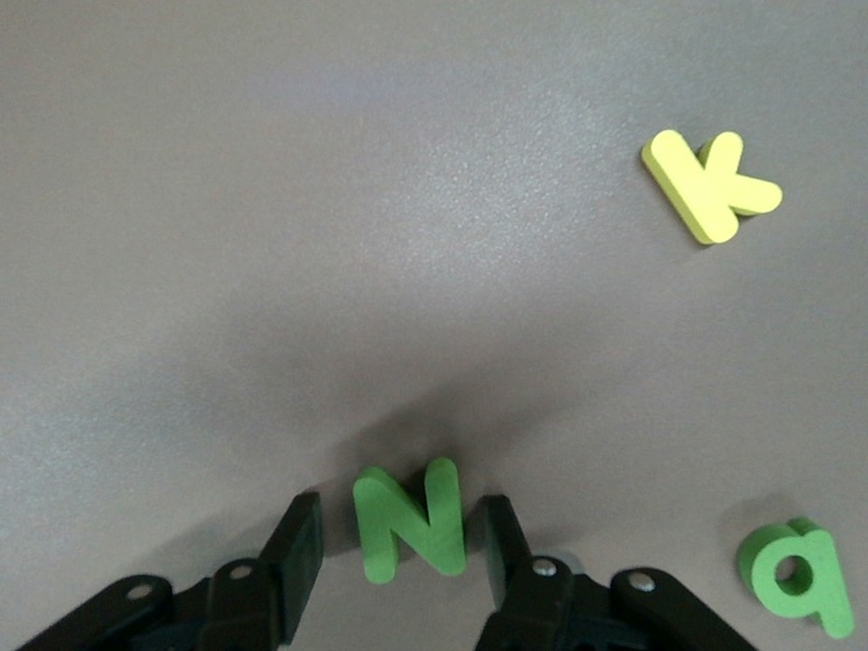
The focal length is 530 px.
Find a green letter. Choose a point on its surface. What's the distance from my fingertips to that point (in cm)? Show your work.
Where the fingertips would meet: at (401, 518), depth ≈ 16.4 cm
Green letter: at (387, 514), depth ≈ 14.6 cm
Forward = object depth - fingertip depth = 14.6 - 16.4 = -1.8 cm
Right of the fingertips ≈ -0.3 cm
Down from the fingertips ≈ -0.8 cm
Distance = sqrt(forward^2 + right^2 + down^2) = sqrt((-1.8)^2 + (-0.3)^2 + (-0.8)^2) = 2.0 cm
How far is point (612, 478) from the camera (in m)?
0.15
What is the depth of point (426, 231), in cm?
14.5
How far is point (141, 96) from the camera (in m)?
0.14
